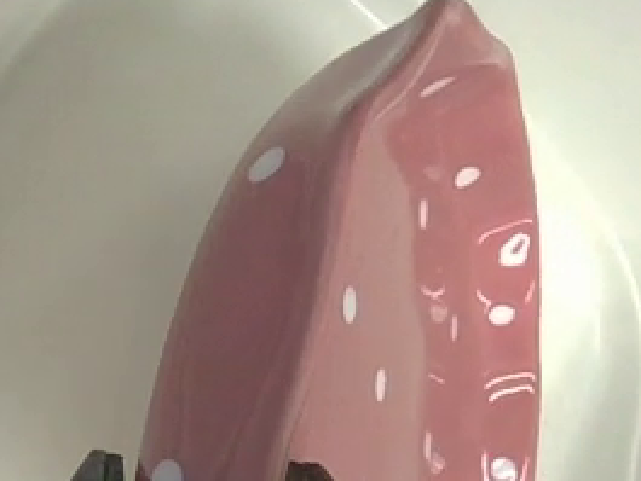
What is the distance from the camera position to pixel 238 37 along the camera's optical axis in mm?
297

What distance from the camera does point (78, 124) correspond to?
10.59 inches

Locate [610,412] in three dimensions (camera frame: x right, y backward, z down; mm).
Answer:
(97, -355, 58)

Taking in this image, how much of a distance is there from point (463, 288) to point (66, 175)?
104 millimetres

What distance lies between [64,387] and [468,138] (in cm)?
11.8

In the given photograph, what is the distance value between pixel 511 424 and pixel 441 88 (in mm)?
83

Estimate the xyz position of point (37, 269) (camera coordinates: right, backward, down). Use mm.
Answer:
(-72, -260, 7)

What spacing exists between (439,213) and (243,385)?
11.6 centimetres

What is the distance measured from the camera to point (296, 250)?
0.14 m

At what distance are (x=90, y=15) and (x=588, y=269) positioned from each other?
184 millimetres

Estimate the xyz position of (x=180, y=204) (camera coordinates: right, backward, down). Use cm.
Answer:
(-3.8, -28.4, -0.9)

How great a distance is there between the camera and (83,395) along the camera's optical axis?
0.867 ft

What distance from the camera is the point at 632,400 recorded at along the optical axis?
35.5 cm

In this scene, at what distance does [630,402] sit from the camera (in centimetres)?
35.5

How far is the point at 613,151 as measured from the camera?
33.0cm

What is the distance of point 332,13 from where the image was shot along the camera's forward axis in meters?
0.31

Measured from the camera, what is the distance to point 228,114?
29.4 centimetres
